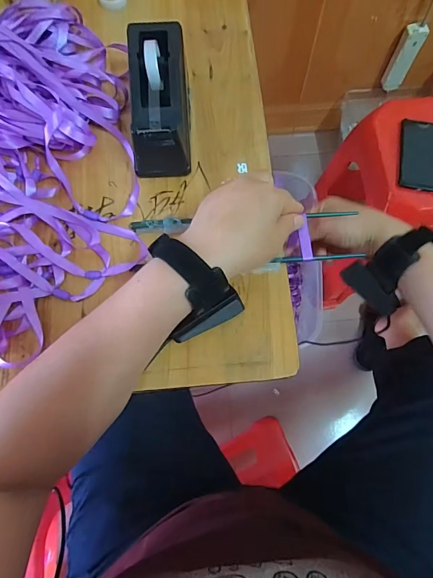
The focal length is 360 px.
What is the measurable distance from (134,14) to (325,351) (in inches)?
35.69

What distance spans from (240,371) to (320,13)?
0.953 m

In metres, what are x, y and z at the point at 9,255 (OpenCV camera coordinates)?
(-0.196, -0.032, 0.352)

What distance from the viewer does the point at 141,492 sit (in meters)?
0.449

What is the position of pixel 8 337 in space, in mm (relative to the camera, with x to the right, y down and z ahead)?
(-193, 45, 346)

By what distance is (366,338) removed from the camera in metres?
1.032

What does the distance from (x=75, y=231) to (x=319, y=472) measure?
1.454 feet

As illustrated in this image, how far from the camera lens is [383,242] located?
37.6 centimetres

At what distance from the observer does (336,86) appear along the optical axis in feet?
3.544

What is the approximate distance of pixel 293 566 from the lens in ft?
0.852

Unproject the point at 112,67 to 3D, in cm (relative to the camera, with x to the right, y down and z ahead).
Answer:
(-12.8, -27.4, 44.6)

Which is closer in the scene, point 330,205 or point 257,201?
point 257,201

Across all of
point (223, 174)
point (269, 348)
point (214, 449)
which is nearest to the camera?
point (269, 348)

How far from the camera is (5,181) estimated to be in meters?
0.382

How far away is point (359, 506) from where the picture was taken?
17.67 inches

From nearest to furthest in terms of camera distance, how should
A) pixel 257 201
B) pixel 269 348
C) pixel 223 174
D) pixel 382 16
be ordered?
1. pixel 257 201
2. pixel 269 348
3. pixel 223 174
4. pixel 382 16

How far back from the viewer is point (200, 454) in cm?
51.0

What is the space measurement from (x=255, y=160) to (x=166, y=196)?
109 millimetres

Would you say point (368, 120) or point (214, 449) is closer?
point (214, 449)

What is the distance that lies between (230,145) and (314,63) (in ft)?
2.581

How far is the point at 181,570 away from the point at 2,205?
0.370m

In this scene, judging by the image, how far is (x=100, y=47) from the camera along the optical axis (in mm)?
445

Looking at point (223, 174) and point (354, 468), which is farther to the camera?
point (354, 468)
